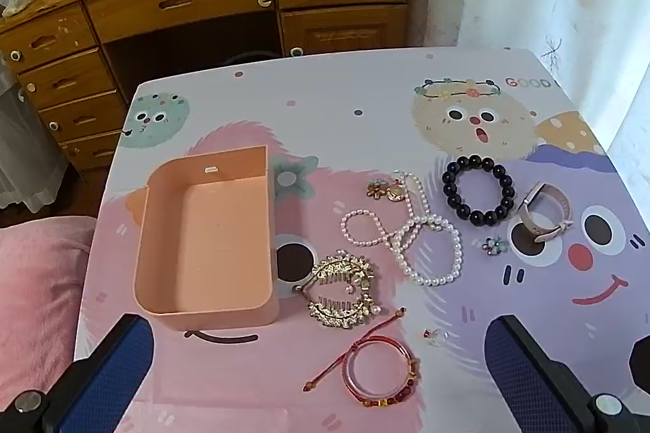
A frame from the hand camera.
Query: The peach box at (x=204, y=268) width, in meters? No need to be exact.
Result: I'd estimate 0.13m.
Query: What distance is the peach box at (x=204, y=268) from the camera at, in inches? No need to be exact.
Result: About 15in from the camera.
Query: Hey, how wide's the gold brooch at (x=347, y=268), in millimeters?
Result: 67mm or so.
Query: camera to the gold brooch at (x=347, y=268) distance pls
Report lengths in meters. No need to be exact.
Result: 0.37m, roughly.
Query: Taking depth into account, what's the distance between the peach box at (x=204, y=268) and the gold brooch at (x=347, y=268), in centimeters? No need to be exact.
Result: approx 14cm
